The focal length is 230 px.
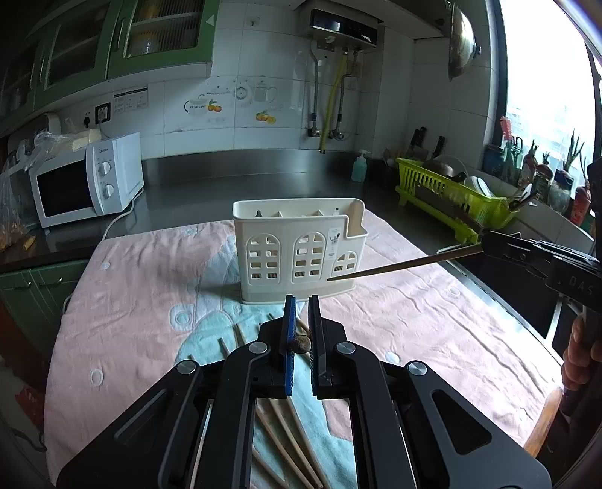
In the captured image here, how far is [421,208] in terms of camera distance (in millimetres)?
771

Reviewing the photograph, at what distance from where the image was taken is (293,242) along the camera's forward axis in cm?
30.0

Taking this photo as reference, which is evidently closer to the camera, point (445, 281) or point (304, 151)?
point (445, 281)

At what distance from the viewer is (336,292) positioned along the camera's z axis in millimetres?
375

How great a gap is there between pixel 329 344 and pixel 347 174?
1225 millimetres

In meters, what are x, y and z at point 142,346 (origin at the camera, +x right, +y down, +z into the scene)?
(-0.218, 0.140, 0.236)

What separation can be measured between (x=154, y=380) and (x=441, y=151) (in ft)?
4.154

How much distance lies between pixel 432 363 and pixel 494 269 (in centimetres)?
46.7

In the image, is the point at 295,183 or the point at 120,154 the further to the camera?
the point at 295,183

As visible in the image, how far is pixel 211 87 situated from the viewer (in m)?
0.787

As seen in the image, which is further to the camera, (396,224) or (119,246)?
(396,224)

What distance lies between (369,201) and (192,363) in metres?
0.864

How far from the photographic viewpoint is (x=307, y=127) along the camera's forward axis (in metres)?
1.062

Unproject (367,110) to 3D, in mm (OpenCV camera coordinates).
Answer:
(330, -691, 1033)

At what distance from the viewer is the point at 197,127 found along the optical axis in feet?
2.825

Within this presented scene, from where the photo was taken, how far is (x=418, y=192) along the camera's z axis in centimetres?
75.5

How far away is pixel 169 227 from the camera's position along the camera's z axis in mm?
545

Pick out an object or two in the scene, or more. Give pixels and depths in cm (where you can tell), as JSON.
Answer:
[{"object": "soap bottle", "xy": [360, 167], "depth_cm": 107.2}, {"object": "cream utensil holder", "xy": [297, 250], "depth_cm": 30.9}, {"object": "white microwave", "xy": [86, 181]}, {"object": "green dish rack", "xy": [452, 196], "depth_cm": 63.5}]
